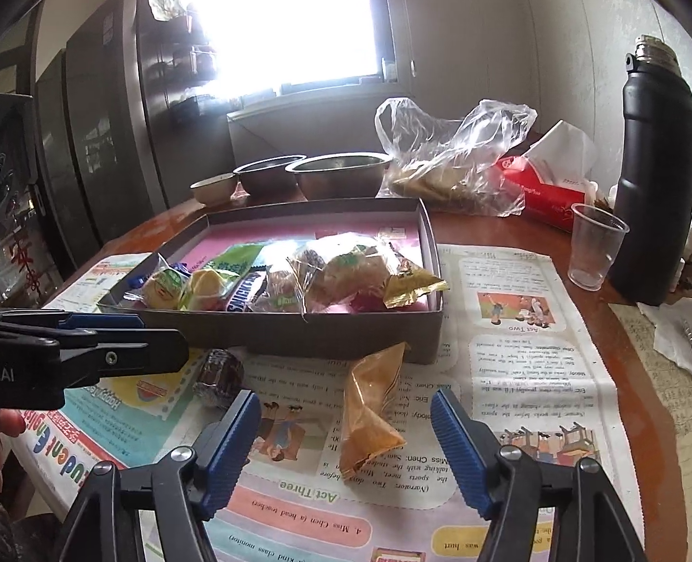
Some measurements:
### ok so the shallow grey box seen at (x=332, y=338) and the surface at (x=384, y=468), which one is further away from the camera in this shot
shallow grey box seen at (x=332, y=338)

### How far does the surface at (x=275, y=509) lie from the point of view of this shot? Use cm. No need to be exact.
10

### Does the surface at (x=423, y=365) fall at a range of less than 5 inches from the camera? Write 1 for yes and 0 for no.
0

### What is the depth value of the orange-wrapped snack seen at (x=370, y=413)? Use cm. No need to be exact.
12

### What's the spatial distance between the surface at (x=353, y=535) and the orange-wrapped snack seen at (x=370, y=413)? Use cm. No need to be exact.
6

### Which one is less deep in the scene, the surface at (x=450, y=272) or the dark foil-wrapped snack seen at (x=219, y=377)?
dark foil-wrapped snack seen at (x=219, y=377)

